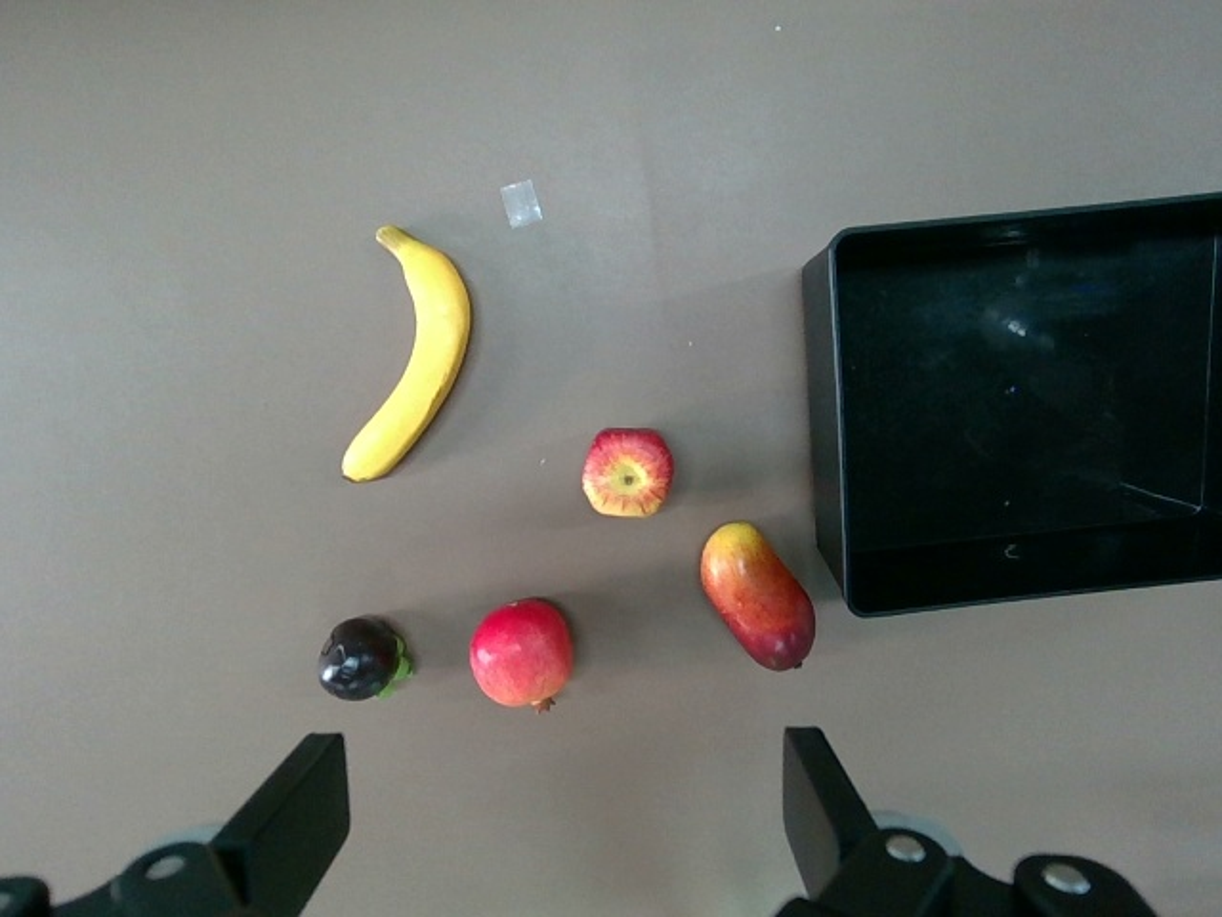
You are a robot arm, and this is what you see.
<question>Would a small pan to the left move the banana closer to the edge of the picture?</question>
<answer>No.</answer>
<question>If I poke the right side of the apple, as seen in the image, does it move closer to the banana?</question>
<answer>Yes.</answer>
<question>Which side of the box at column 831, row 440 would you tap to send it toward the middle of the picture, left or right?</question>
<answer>Right.</answer>
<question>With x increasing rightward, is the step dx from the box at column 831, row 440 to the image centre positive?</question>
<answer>No.</answer>
